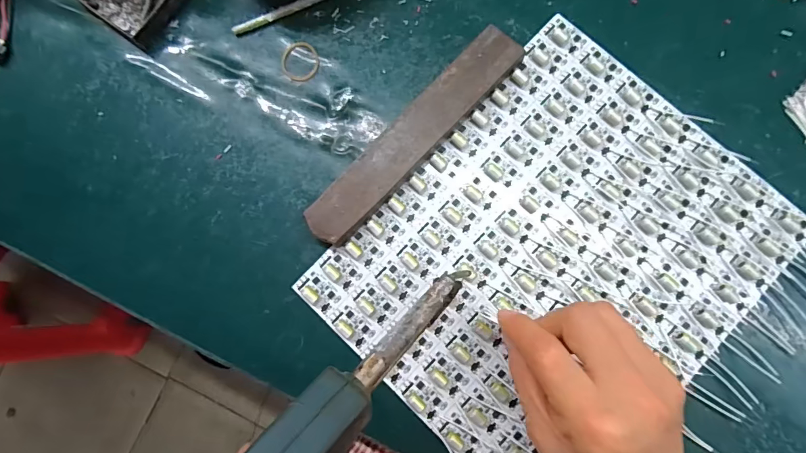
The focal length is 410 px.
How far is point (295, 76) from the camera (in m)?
0.316
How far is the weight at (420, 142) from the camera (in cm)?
29.8
